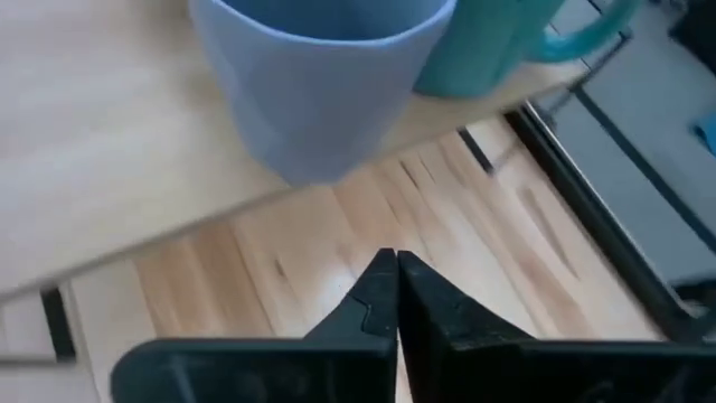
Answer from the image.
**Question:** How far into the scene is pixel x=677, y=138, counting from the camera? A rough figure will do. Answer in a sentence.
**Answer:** Pixel x=677, y=138 is at a depth of 184 centimetres.

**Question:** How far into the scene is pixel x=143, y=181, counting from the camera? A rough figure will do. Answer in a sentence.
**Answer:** Pixel x=143, y=181 is at a depth of 18 centimetres.

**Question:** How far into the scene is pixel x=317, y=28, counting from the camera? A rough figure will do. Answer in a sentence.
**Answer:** Pixel x=317, y=28 is at a depth of 19 centimetres.

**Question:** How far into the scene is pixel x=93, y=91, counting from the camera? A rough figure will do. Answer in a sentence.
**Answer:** Pixel x=93, y=91 is at a depth of 19 centimetres.

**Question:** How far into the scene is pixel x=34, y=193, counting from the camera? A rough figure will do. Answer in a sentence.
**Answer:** Pixel x=34, y=193 is at a depth of 17 centimetres.

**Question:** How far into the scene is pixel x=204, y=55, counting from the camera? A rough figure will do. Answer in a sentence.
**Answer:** Pixel x=204, y=55 is at a depth of 21 centimetres.

